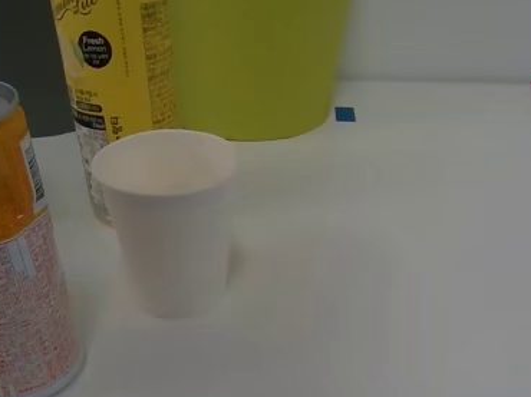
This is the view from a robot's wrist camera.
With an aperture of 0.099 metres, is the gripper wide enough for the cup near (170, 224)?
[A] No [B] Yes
[B]
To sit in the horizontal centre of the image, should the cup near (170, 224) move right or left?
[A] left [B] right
[B]
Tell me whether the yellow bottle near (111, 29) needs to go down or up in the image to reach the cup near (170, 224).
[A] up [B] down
[B]
